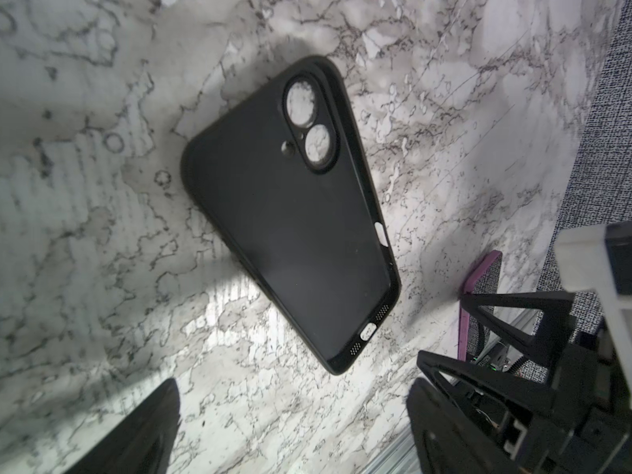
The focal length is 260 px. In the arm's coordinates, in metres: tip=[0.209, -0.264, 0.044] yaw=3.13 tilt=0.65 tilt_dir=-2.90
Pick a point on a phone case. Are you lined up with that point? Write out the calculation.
Phone case: pixel (296, 213)
Where the gripper would land if lowered straight down: (239, 338)
Gap right in the image: about 0.030 m
Gap up in the image: about 0.051 m
Image right, in the arm's axes = (cos(yaw), sin(yaw)) = (cos(3.13), sin(3.13)) = (-1.000, 0.012)
Image up, in the arm's axes = (-sin(yaw), cos(yaw)) = (-0.012, -1.000)
Move = gap right * image right + gap up * image up = 0.030 * (-1.000, 0.012) + 0.051 * (-0.012, -1.000) = (-0.031, -0.051) m
New position = tip + move = (0.209, -0.264) + (-0.031, -0.051) = (0.178, -0.315) m
Distance to move = sqrt((-0.031)^2 + (-0.051)^2) = 0.060 m
Lined up (within 0.02 m)? 0.060 >= 0.02, so no
